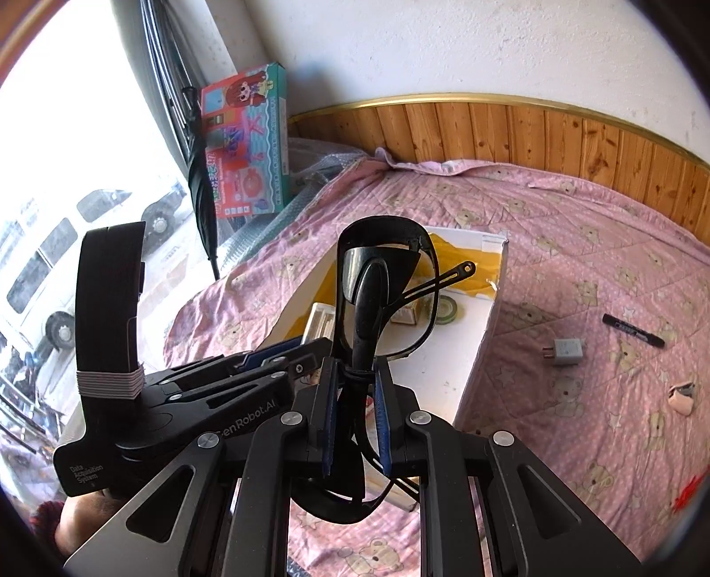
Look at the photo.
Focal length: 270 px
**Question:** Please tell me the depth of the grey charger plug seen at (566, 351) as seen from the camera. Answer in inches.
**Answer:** I'd estimate 10.4 in.

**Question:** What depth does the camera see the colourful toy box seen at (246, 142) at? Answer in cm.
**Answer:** The colourful toy box seen at (246, 142) sits about 68.7 cm away.

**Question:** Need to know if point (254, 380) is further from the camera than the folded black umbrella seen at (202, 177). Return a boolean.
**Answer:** False

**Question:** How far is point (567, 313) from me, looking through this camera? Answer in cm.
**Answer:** Estimated at 31.3 cm.

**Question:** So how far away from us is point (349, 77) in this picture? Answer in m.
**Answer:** 0.606 m.

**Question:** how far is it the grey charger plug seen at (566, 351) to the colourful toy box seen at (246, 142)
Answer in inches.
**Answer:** They're about 35.4 in apart.

